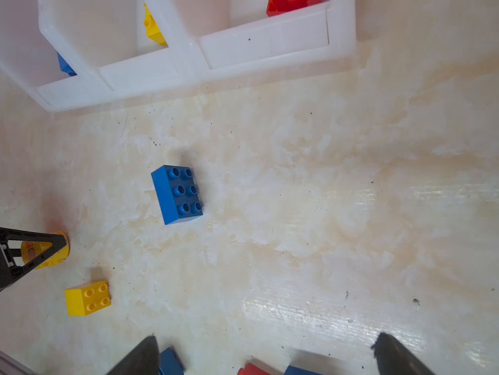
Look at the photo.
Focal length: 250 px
Query: To get the blue brick at [170, 367] out of the picture by the longest sideways route, do I slide it left or right?
Result: right
Query: An arrow drawn on the photo from the yellow brick at [87, 298] to the blue brick at [170, 367] points which way horizontally, left or right?
Result: right
Query: When the gripper slides sideways to push the blue lego at [172, 178], which side of the gripper leads, right or left, from the camera's view?
Result: left
Query: Could the gripper sweep through the whole right half of the photo and hit the yellow brick at [87, 298]?
Result: no
